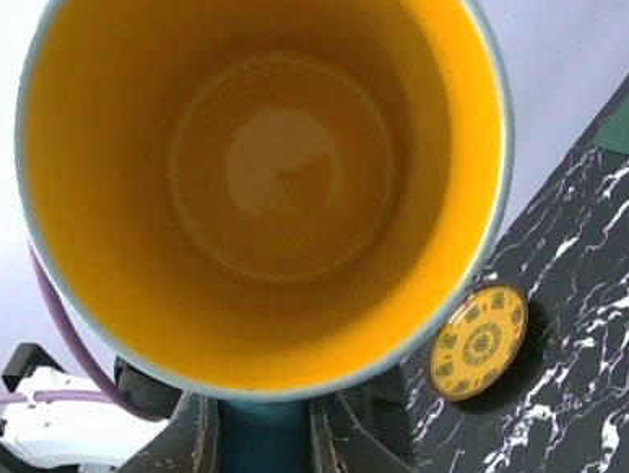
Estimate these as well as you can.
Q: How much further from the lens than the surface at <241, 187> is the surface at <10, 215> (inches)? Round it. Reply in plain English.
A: About 22 in further away.
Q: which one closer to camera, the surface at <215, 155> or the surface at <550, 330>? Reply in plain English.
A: I'd say the surface at <215, 155>.
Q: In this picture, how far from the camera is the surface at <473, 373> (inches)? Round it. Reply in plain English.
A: It's about 27 in away.
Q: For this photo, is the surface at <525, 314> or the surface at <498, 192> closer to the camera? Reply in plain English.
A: The surface at <498, 192>, I think.
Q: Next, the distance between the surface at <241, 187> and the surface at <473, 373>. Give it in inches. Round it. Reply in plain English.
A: Approximately 23 in.
